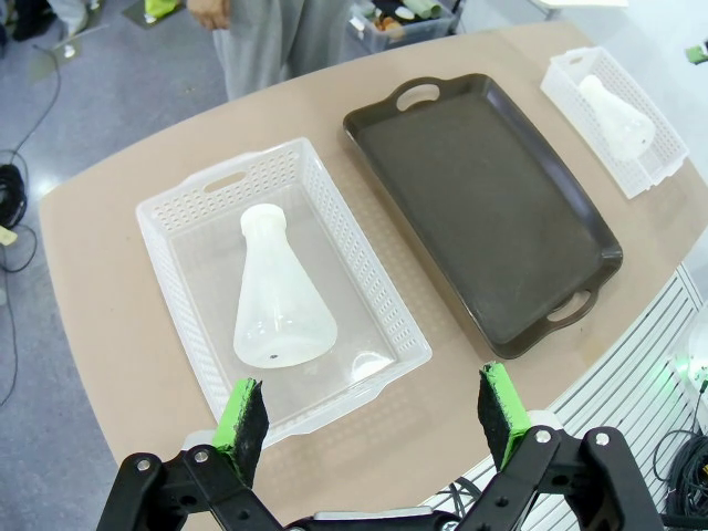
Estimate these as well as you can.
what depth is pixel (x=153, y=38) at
1695 mm.
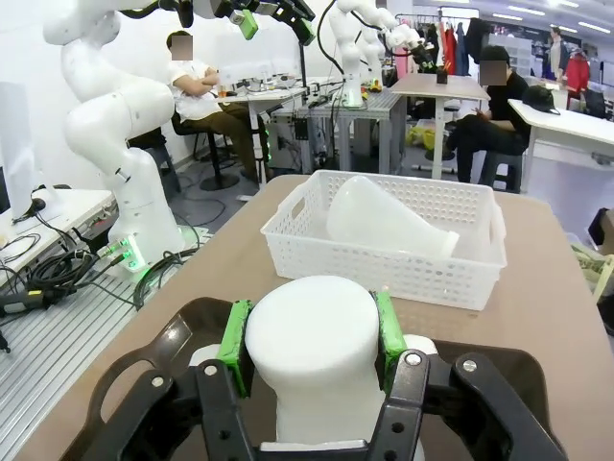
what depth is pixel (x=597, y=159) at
3036 mm.
